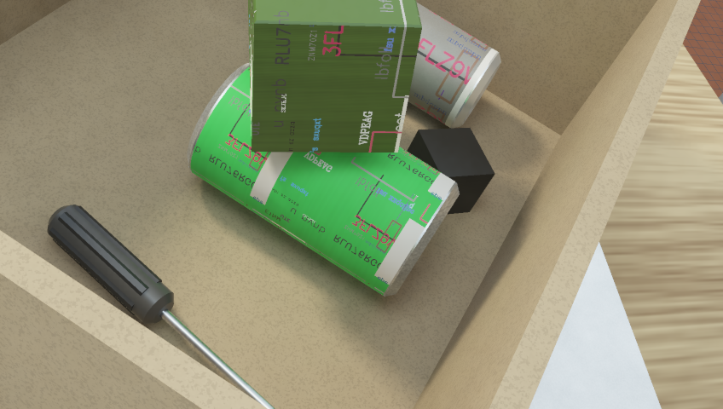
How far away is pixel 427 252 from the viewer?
0.484 meters

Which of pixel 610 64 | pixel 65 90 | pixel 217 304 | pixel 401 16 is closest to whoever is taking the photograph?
pixel 401 16

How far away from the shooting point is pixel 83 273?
1.336 ft

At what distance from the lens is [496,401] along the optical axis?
0.229 m

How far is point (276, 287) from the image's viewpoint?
1.434 ft

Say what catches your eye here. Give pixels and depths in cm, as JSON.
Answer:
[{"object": "screwdriver", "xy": [129, 280], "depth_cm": 39.1}, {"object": "can", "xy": [325, 192], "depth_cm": 41.4}]

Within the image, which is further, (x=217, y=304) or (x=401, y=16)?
(x=217, y=304)

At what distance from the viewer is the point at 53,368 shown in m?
0.223

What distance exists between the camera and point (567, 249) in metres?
0.274

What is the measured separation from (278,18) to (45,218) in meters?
0.157

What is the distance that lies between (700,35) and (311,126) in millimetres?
2175

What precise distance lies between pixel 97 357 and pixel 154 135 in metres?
0.277

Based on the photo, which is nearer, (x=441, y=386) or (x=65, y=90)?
(x=441, y=386)

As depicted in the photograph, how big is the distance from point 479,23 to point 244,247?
0.732 ft

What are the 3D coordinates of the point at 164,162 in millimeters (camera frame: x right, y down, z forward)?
(-101, -22, 464)

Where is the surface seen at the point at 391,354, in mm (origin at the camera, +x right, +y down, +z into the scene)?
(15, 72, 435)

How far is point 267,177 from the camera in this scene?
41.9cm

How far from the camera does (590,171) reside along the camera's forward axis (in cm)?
32.4
